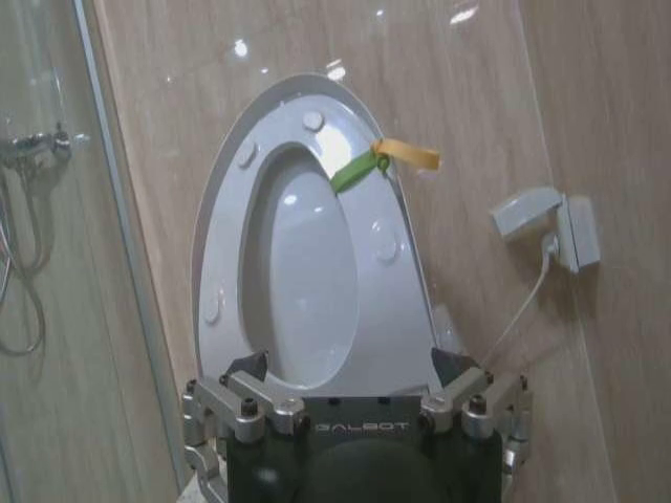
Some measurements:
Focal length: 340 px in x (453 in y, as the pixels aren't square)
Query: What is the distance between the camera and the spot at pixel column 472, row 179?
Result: about 77.9 centimetres
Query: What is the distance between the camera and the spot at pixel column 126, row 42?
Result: about 101.4 centimetres
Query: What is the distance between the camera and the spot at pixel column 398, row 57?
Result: about 81.5 centimetres
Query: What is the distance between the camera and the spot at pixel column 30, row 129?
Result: about 94.6 centimetres
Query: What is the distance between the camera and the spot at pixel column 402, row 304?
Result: about 46.4 centimetres
